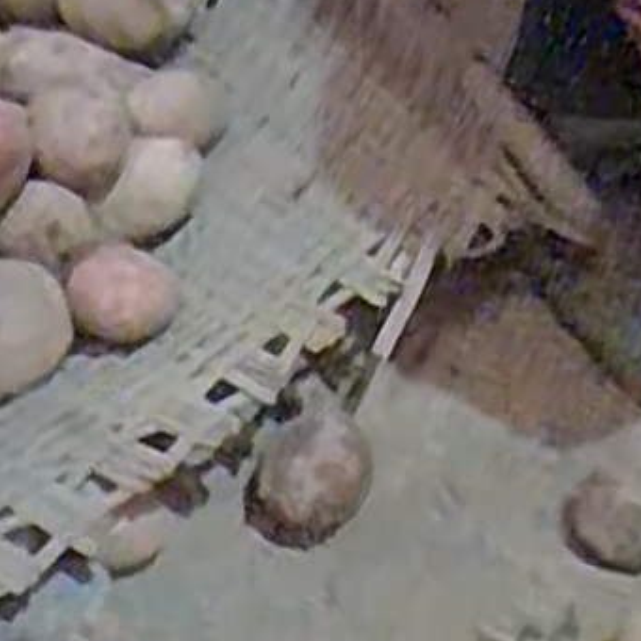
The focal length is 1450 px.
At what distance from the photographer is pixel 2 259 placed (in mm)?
599

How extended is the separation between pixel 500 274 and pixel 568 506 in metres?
0.113

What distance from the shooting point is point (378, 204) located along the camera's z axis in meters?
0.623

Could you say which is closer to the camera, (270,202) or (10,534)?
(10,534)

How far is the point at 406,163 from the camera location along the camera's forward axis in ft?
2.059

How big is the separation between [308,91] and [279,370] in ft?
0.541

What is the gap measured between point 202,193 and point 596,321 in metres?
0.192

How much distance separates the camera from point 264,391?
1.850 ft

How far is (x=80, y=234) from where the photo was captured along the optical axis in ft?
2.010

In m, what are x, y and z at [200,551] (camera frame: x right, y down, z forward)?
(-0.047, 0.090, 0.573)

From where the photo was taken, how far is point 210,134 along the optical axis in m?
0.685

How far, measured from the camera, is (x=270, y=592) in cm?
56.8

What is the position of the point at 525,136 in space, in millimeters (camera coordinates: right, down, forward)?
(85, -76, 602)

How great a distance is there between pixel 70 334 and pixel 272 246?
11.1 cm

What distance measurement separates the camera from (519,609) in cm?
55.4

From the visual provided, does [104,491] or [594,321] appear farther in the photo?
[594,321]

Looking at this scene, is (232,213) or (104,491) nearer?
(104,491)

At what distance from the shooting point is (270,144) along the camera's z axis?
0.675 m

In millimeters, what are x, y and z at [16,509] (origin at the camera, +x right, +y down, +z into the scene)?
(-112, 69, 535)

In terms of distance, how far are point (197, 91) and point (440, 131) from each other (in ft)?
0.440

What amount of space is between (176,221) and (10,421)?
0.147m
